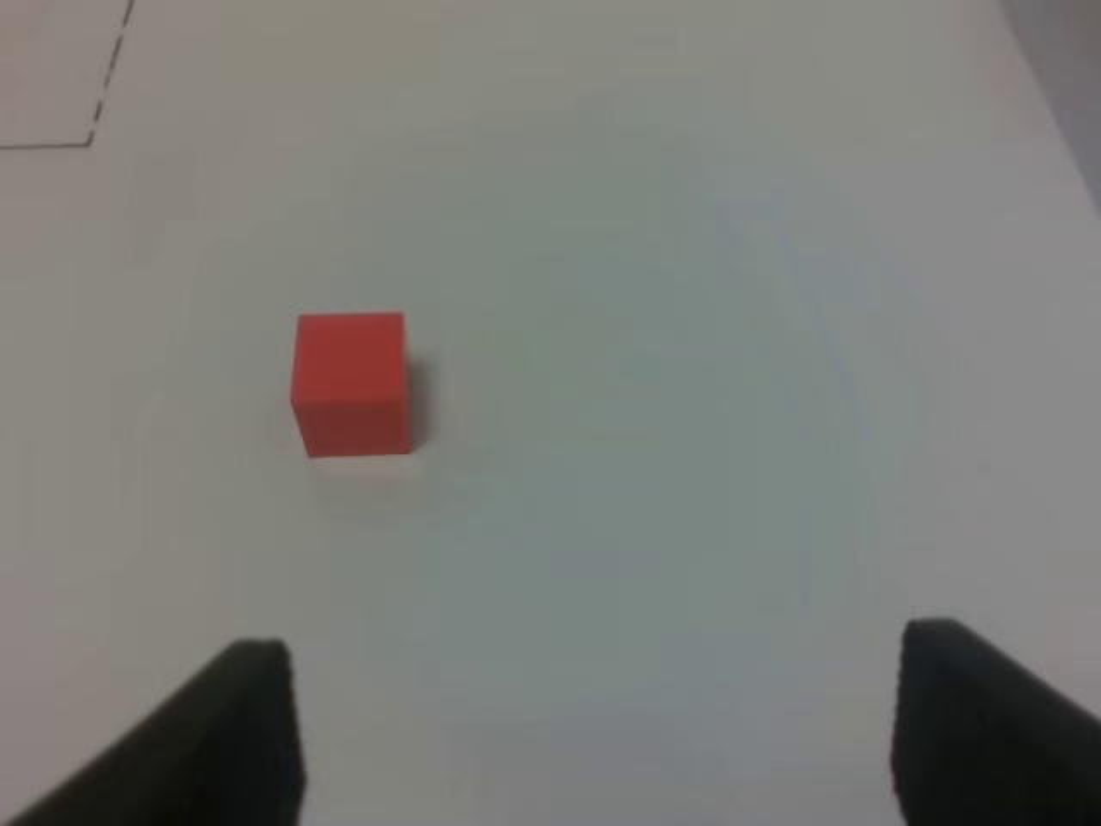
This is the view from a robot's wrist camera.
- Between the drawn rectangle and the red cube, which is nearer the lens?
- the red cube
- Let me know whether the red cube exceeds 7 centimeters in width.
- no
